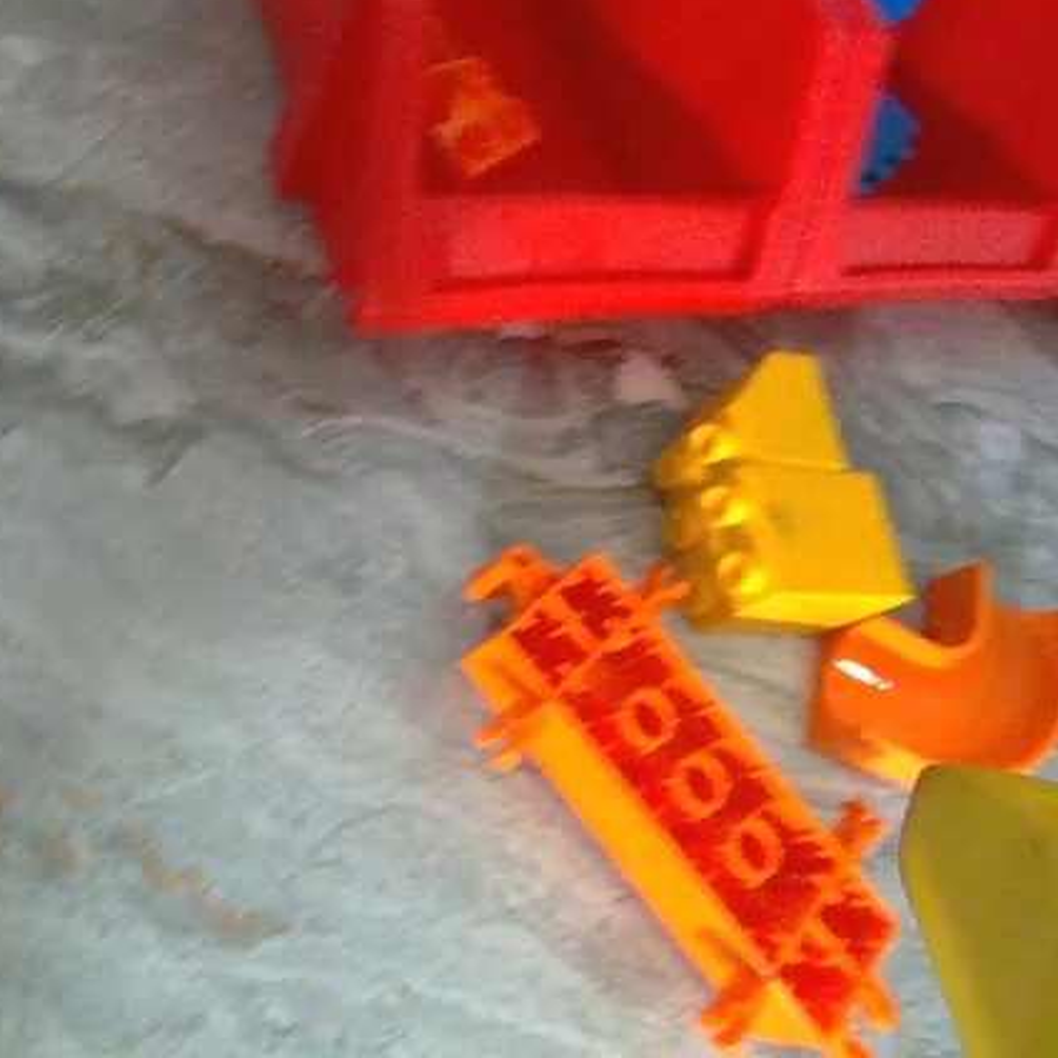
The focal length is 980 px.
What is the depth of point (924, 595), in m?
0.267
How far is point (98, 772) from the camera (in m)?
0.175
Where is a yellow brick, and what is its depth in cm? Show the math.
Position in the image: (784, 547)
Edges: (667, 545), (897, 545)
Size in pixels = 897 - 667 = 230 px
True size ≈ 5.2 cm
Depth = focal length * true size / size in pixels = 980 * 5.2 / 230 = 22.2 cm
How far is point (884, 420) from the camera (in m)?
0.292
